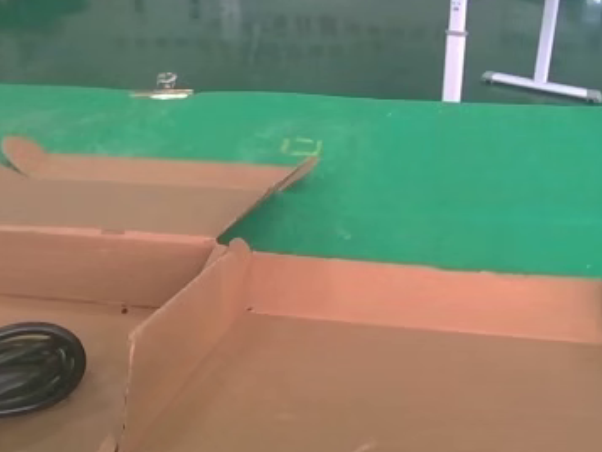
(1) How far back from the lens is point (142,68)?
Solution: About 3006 millimeters
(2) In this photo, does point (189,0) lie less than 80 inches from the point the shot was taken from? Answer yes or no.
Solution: No
